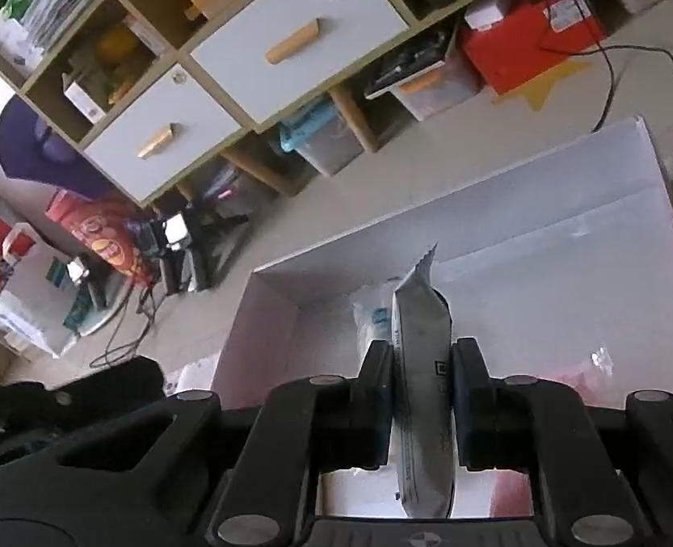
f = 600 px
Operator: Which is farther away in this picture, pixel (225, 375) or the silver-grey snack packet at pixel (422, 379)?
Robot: pixel (225, 375)
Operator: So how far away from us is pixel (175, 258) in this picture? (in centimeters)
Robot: approximately 138.8cm
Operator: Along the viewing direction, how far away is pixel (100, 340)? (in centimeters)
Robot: approximately 161.3cm
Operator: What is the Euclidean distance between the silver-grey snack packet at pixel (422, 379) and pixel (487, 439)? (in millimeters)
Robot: approximately 31mm
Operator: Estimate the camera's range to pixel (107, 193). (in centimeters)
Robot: approximately 137.5cm
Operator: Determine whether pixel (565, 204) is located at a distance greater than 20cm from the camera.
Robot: yes
